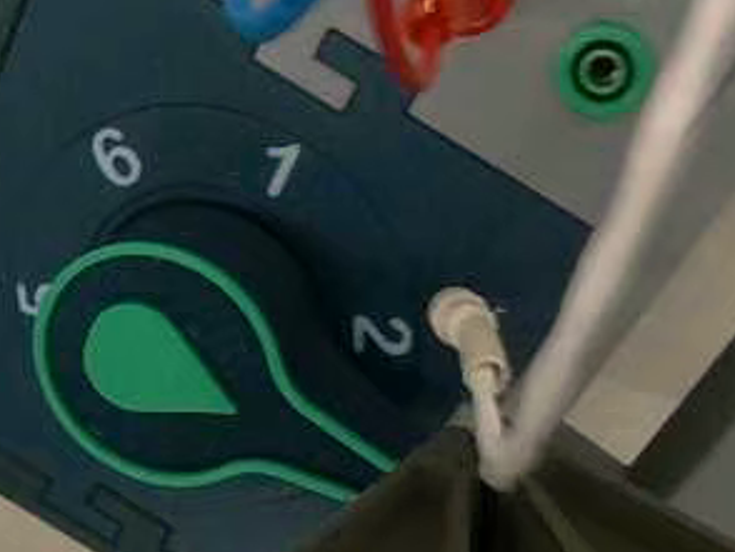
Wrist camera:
Teleop here, how wide is the knob so I can set the jaws (meters)? Digits only. Answer: 0.044
Camera-to-knob range (meters)? Digits only. Answer: 0.163
